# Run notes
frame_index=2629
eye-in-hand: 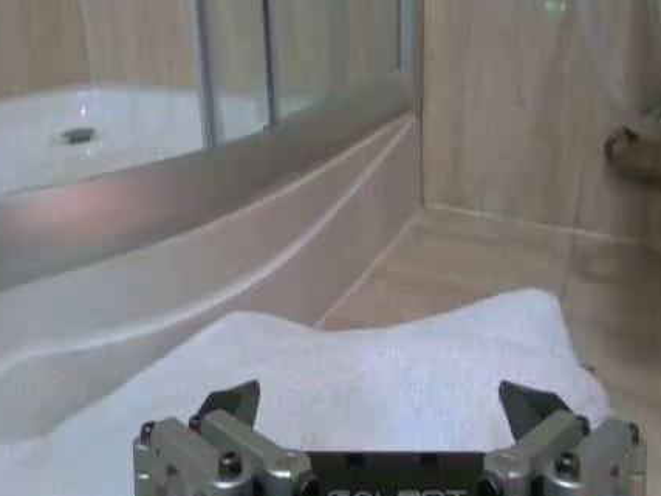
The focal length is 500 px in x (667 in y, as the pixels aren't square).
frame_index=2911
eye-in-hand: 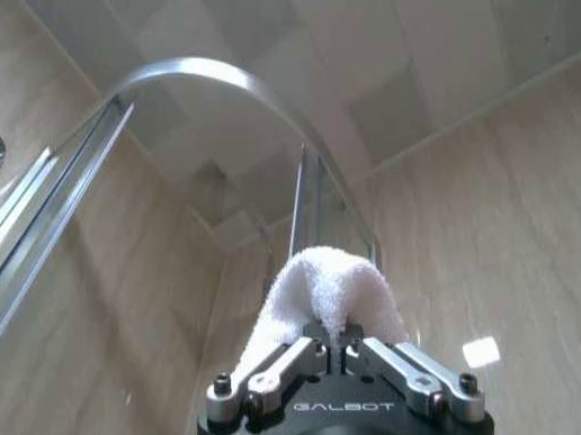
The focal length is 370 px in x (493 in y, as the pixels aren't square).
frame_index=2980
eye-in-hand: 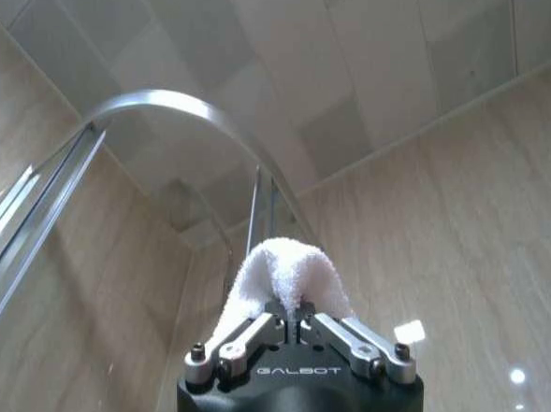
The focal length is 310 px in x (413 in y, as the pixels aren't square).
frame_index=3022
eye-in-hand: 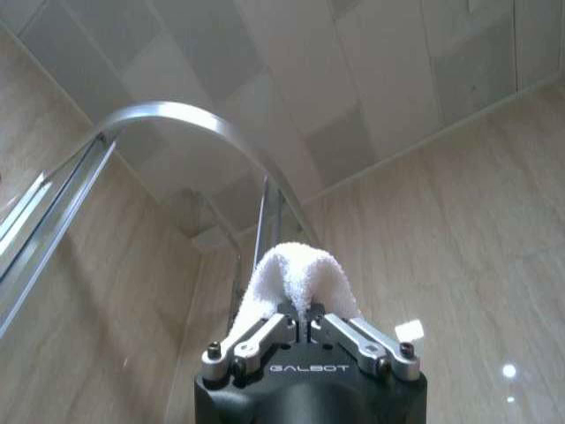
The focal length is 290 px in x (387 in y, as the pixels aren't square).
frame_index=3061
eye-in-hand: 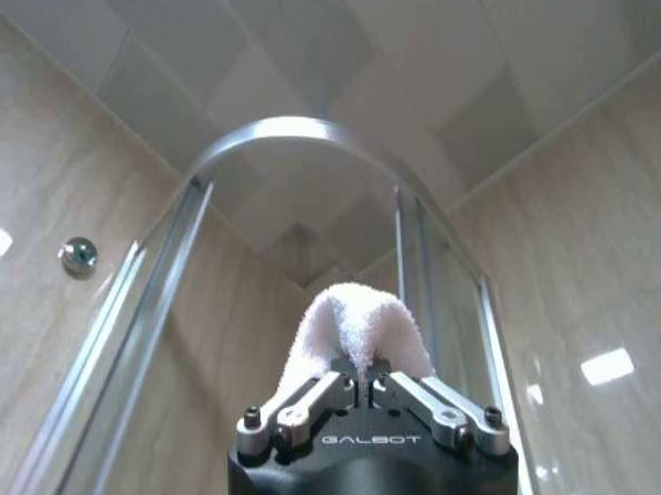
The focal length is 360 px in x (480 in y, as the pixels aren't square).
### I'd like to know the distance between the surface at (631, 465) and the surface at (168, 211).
Roughly 132.6 cm

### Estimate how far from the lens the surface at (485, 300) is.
Roughly 117.8 cm

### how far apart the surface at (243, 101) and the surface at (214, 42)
Roughly 17.4 cm

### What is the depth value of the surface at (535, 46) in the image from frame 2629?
Roughly 75.4 cm

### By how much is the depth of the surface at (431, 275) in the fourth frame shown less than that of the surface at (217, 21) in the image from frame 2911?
31.7 cm

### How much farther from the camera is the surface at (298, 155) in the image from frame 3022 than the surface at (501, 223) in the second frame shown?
30.8 cm

